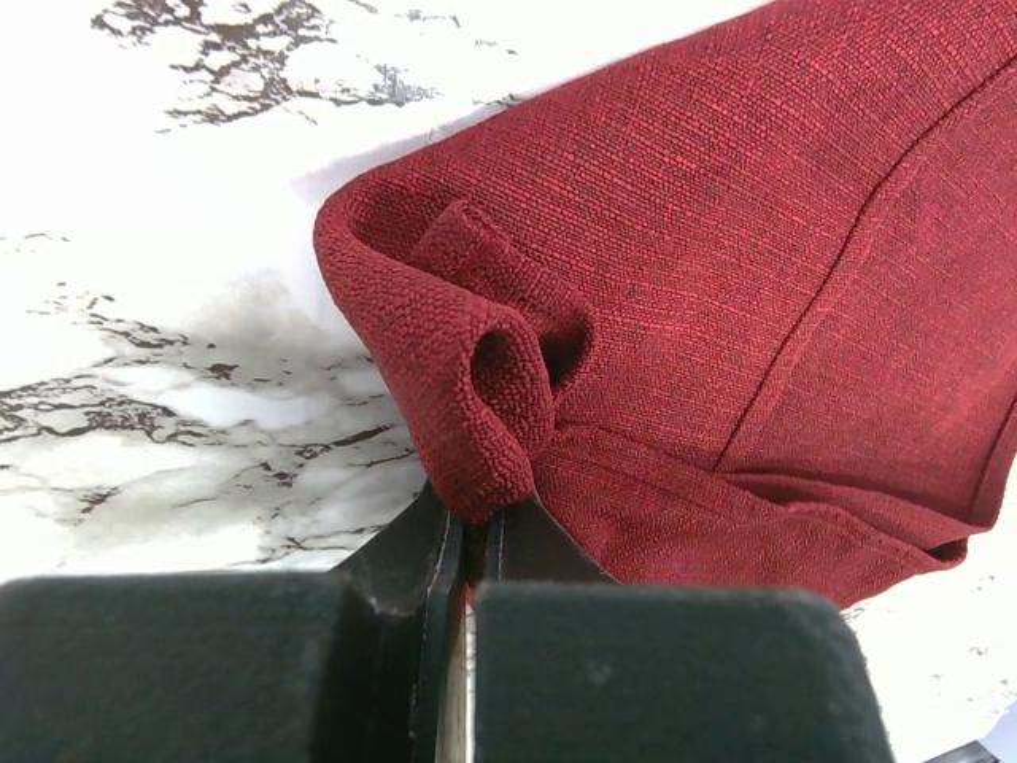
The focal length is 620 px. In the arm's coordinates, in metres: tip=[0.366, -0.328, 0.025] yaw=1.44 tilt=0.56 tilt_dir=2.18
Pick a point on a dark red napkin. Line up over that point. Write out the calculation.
Dark red napkin: pixel (693, 298)
Spot straight below the gripper: (479, 458)
Offset right in the picture: about 0.055 m
Offset up in the picture: about 0.033 m
Picture right, in the arm's axes = (cos(yaw), sin(yaw)) = (cos(1.44), sin(1.44)) = (0.130, 0.991)
Picture up, in the arm's axes = (-sin(yaw), cos(yaw)) = (-0.991, 0.130)
Move = offset right * picture right + offset up * picture up = 0.055 * (0.130, 0.991) + 0.033 * (-0.991, 0.130) = (-0.026, 0.059) m
Goal = tip + move = (0.366, -0.328) + (-0.026, 0.059) = (0.340, -0.269) m
Length of the move = sqrt((-0.026)^2 + 0.059^2) = 0.064 m
Already lined up (within 0.02 m)? 0.064 >= 0.02, so no
